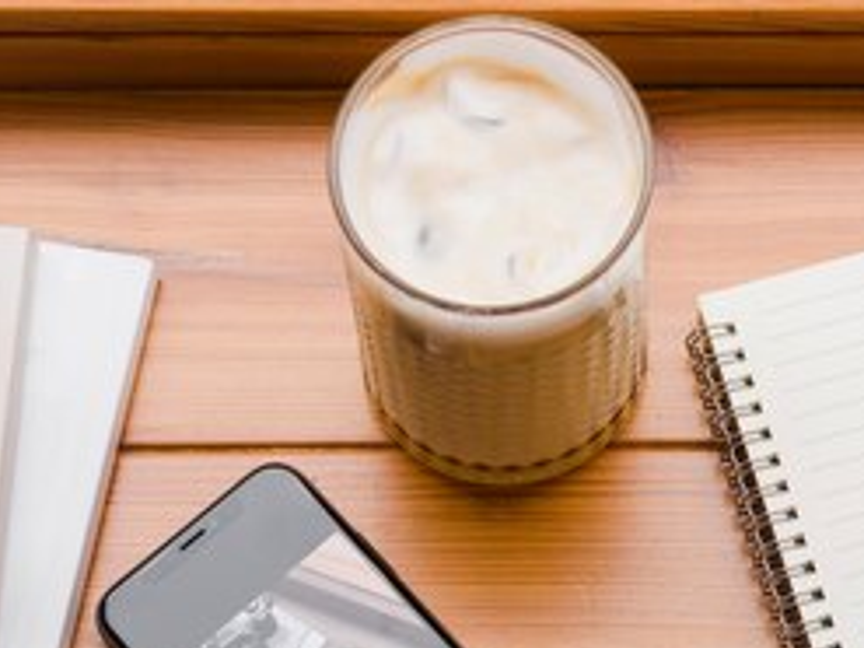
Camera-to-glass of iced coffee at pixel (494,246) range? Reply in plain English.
It's about 83 centimetres away.
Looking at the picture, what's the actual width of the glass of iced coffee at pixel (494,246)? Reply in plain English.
Around 8 centimetres across.
